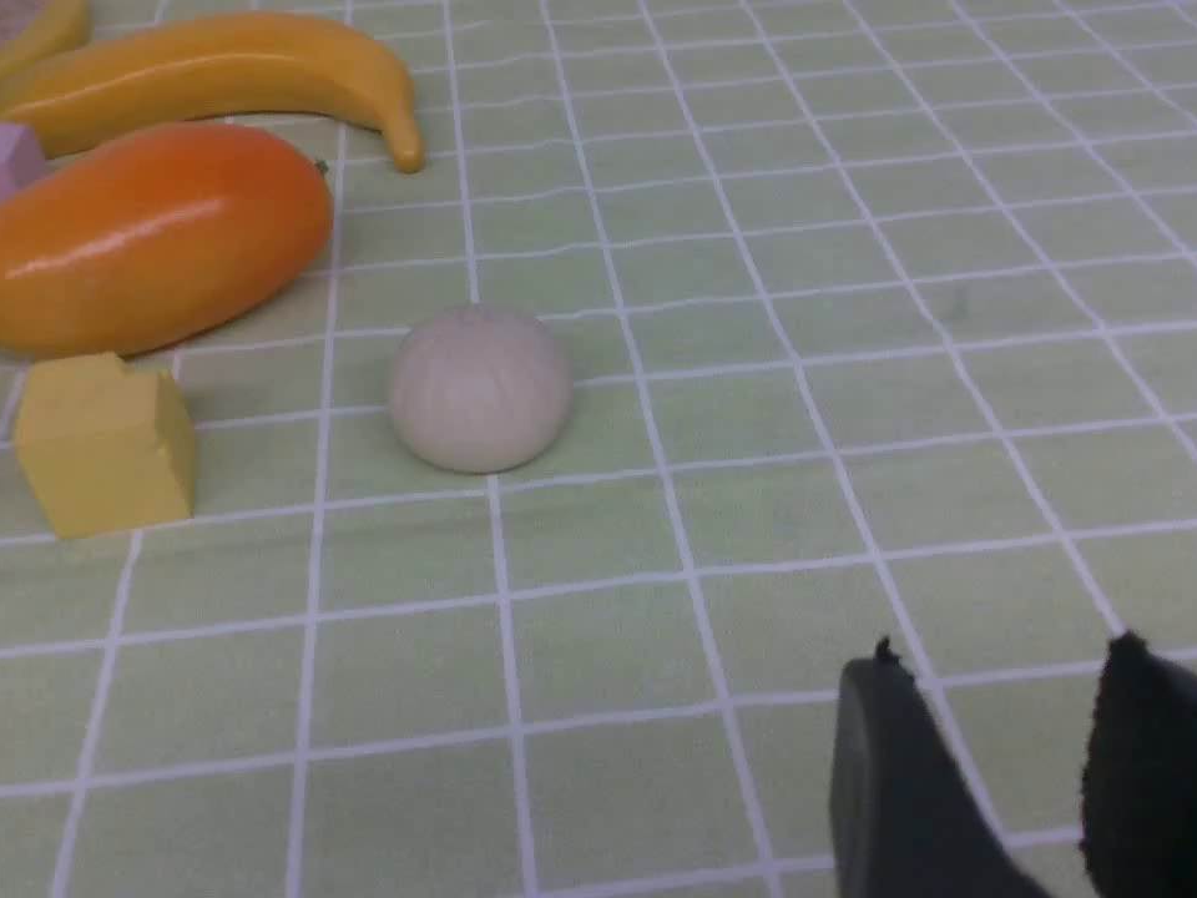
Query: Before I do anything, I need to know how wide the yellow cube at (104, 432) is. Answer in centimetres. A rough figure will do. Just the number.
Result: 5
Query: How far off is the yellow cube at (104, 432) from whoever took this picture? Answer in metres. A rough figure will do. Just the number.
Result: 0.29
